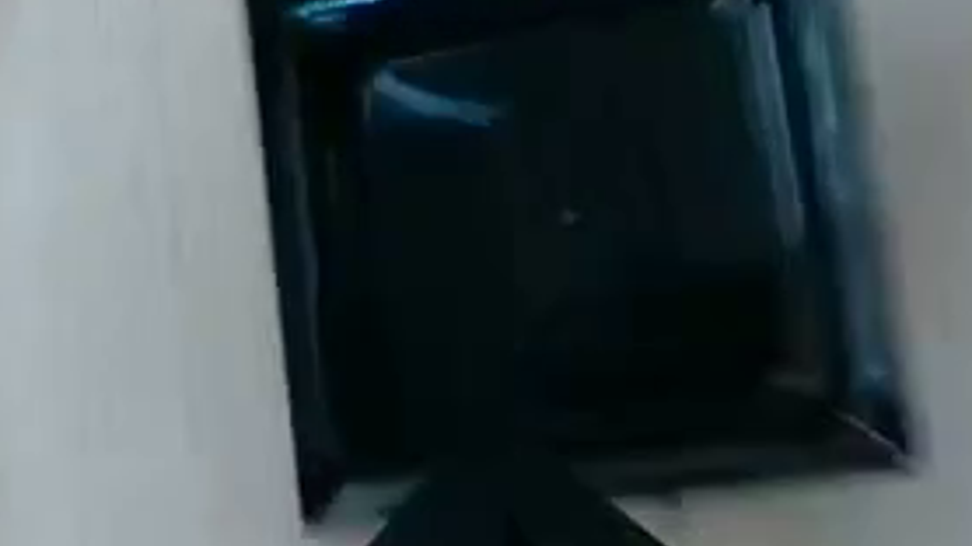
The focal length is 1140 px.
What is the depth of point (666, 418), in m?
0.11
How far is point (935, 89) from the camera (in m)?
0.11
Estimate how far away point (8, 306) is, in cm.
13.4
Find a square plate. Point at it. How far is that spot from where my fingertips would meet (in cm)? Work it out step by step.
Where the fingertips would meet: at (514, 508), depth ≈ 11.0 cm
Square plate: at (568, 190), depth ≈ 11.9 cm
Forward = object depth - fingertip depth = 11.9 - 11.0 = 0.9 cm
Right of the fingertips ≈ 0.7 cm
Down from the fingertips ≈ -3.2 cm
Distance = √(forward² + right² + down²) = √(0.9² + 0.7² + (-3.2)²) = 3.4 cm
